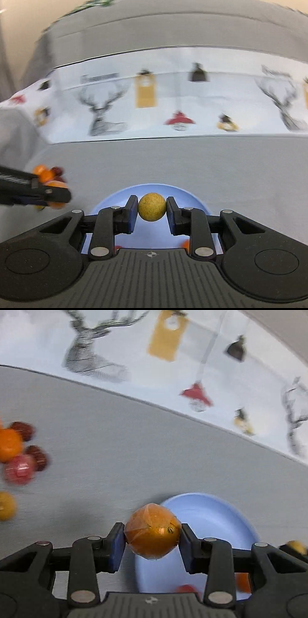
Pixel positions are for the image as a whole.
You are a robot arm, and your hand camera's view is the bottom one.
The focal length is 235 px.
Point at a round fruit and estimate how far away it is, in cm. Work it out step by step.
Position in the image: (153, 531)
Edges: (131, 549), (173, 514)
Size in pixels = √((173 - 131)² + (549 - 514)²) = 55 px
True size ≈ 3.4 cm
Distance = focal length × true size / size in pixels = 235 × 3.4 / 55 = 14.5 cm
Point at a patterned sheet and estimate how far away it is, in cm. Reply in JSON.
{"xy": [170, 344], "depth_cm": 43.9}
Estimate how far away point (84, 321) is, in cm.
37.6
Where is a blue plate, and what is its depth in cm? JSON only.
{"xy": [226, 513], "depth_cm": 32.3}
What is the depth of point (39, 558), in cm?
7.8
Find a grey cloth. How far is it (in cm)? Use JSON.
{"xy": [103, 463], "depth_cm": 29.7}
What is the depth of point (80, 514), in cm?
24.4
